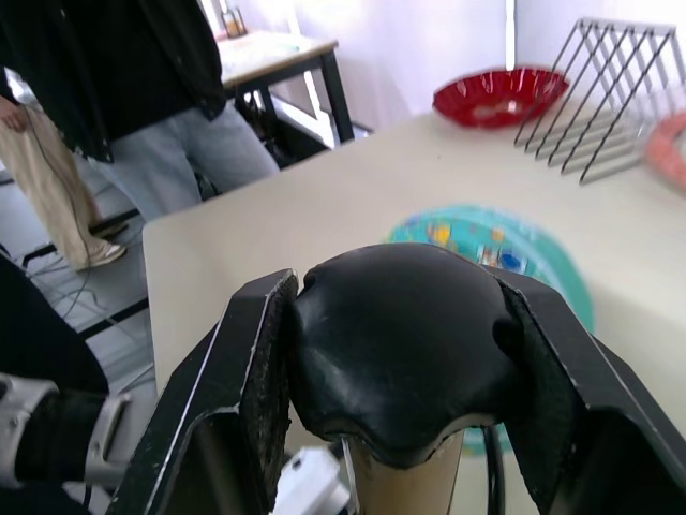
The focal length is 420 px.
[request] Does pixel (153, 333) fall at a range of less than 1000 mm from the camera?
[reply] Yes
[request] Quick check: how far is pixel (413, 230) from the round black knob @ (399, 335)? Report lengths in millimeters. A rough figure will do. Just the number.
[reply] 217
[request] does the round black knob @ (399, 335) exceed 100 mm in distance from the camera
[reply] No
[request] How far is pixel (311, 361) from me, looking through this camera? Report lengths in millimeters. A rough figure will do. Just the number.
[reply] 68
